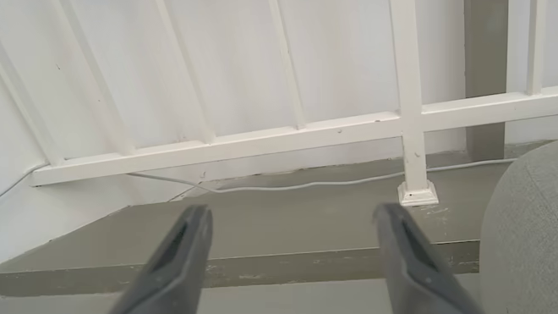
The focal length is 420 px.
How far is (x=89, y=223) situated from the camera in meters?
1.038

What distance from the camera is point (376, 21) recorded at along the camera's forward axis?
2.976ft

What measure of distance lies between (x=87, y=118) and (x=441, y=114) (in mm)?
773

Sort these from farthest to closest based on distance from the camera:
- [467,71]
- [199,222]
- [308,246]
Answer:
[467,71], [308,246], [199,222]

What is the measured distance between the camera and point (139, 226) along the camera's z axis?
0.973m

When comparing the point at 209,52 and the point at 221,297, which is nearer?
the point at 221,297

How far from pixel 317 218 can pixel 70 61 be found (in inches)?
25.31

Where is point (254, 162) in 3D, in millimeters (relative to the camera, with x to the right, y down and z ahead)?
(-64, 17, 1084)

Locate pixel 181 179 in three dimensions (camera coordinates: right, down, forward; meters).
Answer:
(-0.253, 0.061, 1.072)

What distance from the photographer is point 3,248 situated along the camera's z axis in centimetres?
94.7

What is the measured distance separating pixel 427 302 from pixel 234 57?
960mm

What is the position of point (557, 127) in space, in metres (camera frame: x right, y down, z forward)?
(0.599, -0.063, 0.884)

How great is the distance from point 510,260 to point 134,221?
84.8cm

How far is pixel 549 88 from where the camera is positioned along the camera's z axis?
0.686m

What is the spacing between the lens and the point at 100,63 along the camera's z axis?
97.5 cm

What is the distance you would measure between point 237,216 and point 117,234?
0.296 m

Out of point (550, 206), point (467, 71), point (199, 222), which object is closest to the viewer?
point (199, 222)

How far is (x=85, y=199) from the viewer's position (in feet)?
3.370

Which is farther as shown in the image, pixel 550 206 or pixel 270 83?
pixel 270 83

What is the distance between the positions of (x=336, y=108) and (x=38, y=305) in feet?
2.685

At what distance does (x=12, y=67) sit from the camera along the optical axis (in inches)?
32.83

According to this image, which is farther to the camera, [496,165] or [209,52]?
[209,52]

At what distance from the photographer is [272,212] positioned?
2.912 feet
